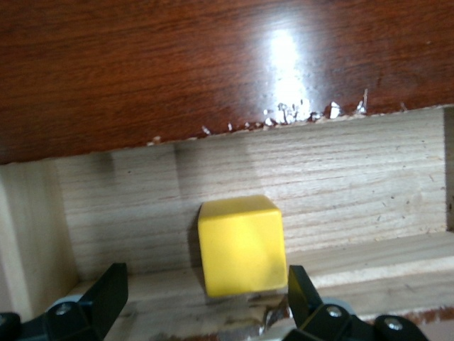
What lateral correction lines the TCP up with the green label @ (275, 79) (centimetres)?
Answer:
I don't see any green label in this image.
Using the camera on the wrist, should the hand be nudged up or down to point right at the yellow block @ (242, 246)?
Answer:
Up
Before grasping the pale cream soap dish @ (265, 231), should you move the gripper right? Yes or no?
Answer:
I can't see the pale cream soap dish here.
